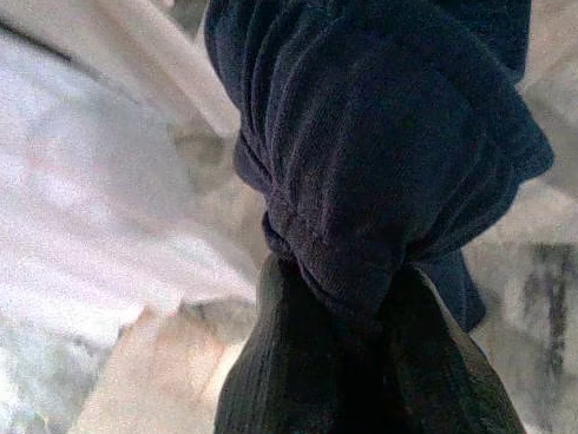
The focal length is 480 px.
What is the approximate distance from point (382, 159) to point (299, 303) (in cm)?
2.3

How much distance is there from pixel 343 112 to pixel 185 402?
0.822 meters

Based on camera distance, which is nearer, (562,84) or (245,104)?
(245,104)

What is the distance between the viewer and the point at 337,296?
0.065 m

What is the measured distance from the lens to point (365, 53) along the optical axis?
66 mm

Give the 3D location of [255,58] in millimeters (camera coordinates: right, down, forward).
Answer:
(-5, -26, 78)

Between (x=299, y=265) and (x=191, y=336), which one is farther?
(x=191, y=336)

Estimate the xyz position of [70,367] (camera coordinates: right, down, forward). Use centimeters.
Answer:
(-41.9, 28.9, 90.5)

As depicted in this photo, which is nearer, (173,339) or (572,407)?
(572,407)

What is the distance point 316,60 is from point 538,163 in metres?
0.038

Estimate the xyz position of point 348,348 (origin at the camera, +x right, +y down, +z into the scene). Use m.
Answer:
(0.009, 0.019, 0.066)

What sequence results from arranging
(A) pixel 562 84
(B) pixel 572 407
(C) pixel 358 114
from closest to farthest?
(C) pixel 358 114
(B) pixel 572 407
(A) pixel 562 84

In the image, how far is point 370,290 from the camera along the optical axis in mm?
64

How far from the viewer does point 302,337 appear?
62 mm

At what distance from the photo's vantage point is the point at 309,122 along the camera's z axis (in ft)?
0.222

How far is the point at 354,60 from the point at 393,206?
2.1 cm

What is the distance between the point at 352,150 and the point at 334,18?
0.021 metres

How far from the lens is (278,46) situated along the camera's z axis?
7.5cm

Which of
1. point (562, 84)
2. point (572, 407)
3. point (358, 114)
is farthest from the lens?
point (562, 84)

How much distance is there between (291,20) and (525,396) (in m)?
0.675

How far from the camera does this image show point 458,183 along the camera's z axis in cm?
6.8

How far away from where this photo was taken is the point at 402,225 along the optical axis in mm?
65

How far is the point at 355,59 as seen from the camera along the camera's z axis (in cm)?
6.6
